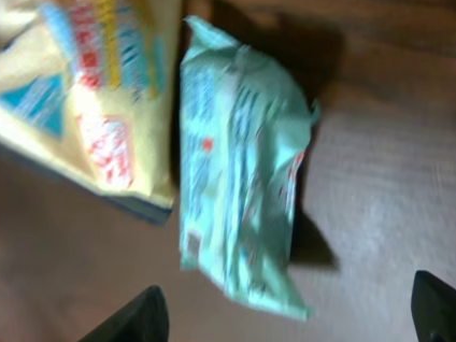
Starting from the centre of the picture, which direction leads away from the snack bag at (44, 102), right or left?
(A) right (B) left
A
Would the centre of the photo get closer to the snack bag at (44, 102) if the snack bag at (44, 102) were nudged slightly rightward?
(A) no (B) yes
B
